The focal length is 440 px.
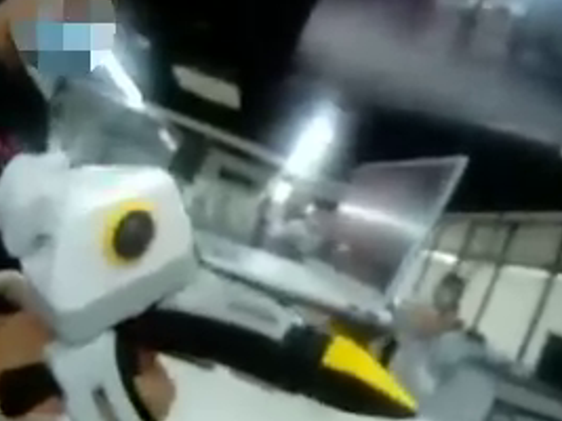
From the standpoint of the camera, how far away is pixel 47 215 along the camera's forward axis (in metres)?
0.14

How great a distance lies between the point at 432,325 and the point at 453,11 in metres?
2.58

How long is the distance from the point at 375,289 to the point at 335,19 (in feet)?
1.88

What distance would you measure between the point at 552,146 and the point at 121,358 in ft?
1.90

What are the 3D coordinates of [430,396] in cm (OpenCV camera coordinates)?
(83.9, 102.9, 224.4)

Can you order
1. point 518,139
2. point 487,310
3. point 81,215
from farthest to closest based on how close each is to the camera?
point 487,310 → point 518,139 → point 81,215

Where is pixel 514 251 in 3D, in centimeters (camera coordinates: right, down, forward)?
(266.6, 39.0, 461.5)

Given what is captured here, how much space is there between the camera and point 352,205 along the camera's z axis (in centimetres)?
83.2

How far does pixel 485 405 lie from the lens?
73.54 inches

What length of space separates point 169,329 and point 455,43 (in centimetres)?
67.6

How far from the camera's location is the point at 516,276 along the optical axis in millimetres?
4407

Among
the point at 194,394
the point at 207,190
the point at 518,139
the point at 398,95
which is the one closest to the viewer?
the point at 194,394

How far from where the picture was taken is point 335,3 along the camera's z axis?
87.6 cm

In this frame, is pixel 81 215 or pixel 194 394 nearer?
pixel 81 215

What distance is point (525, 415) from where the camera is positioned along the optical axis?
1.89m

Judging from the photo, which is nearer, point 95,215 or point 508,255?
point 95,215

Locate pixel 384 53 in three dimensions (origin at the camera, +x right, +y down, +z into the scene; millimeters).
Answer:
(178, -289, 759)

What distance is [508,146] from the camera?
57.9 cm

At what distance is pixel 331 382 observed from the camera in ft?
0.53

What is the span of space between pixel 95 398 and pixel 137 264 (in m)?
0.06

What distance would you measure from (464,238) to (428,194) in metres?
5.39

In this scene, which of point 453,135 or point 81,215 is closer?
point 81,215

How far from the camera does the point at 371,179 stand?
825 mm
